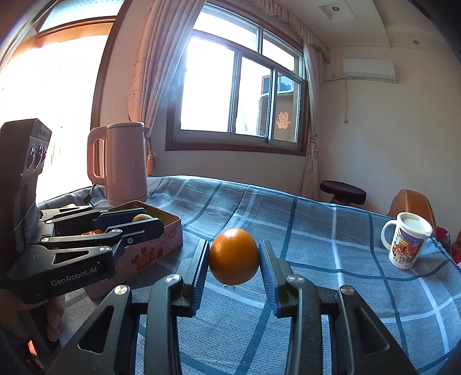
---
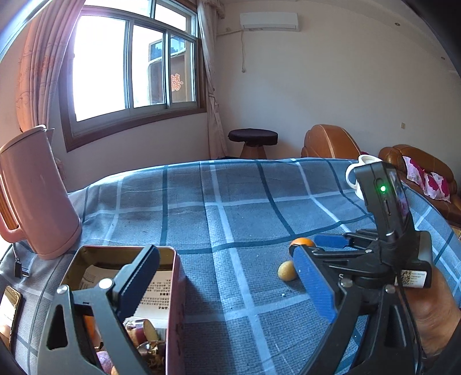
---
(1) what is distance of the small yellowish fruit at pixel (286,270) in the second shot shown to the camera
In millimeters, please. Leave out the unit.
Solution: 189
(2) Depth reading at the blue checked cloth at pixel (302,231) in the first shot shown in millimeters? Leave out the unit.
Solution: 361
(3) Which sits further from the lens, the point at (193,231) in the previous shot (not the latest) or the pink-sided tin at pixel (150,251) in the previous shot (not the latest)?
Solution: point at (193,231) in the previous shot (not the latest)
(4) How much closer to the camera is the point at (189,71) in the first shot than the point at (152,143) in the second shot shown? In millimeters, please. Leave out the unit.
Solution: 274
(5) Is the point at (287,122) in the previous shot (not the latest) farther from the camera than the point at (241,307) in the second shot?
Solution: Yes.
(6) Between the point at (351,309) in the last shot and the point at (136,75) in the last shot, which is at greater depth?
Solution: point at (136,75) in the last shot
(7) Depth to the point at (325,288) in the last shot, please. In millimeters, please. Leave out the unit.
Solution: 69
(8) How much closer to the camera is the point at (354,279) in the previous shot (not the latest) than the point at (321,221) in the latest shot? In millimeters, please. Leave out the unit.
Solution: 73
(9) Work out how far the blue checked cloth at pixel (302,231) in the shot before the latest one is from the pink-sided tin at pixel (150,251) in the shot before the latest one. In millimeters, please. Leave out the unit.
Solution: 303
